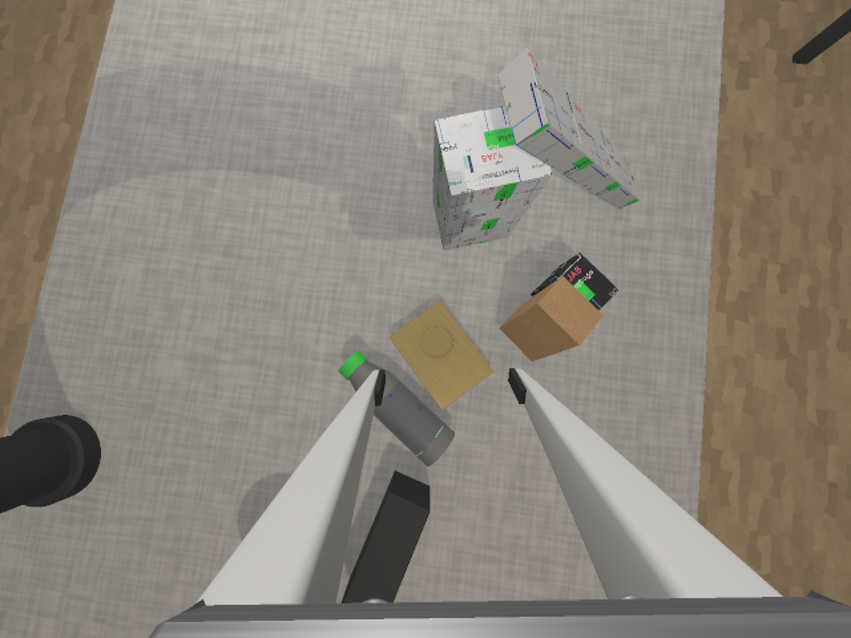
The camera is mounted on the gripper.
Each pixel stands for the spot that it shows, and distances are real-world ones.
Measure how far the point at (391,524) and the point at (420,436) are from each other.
8 cm

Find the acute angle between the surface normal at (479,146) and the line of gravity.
0 degrees

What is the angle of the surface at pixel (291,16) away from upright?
90 degrees

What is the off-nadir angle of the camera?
5 degrees

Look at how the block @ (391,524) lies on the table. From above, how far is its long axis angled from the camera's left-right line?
67 degrees

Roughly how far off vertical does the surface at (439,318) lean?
90 degrees

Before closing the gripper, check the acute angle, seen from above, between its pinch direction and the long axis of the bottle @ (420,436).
43 degrees

